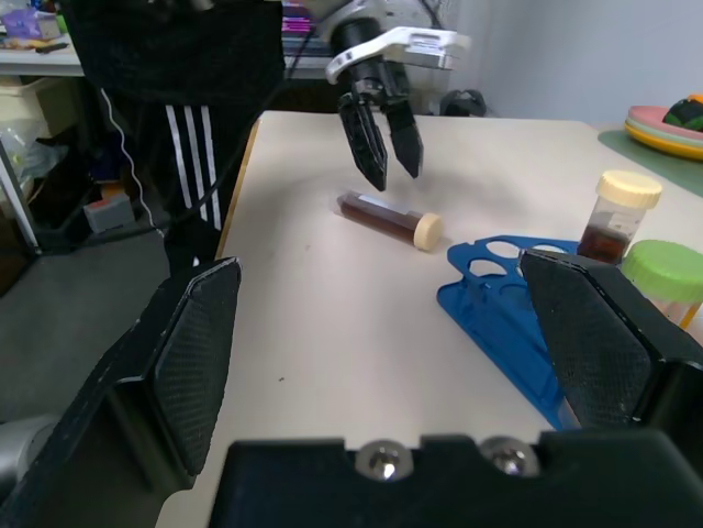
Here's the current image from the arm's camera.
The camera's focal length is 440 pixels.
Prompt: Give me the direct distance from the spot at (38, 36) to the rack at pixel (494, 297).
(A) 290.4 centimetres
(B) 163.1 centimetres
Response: B

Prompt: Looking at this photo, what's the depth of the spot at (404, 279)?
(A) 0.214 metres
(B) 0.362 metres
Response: B

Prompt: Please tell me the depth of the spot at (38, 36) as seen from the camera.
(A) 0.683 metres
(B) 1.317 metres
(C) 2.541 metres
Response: B

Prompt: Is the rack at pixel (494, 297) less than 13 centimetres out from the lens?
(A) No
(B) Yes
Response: A

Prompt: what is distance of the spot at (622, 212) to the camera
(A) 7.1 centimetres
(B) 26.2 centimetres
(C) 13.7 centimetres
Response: B

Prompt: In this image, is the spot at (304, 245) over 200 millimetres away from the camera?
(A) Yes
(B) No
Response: A

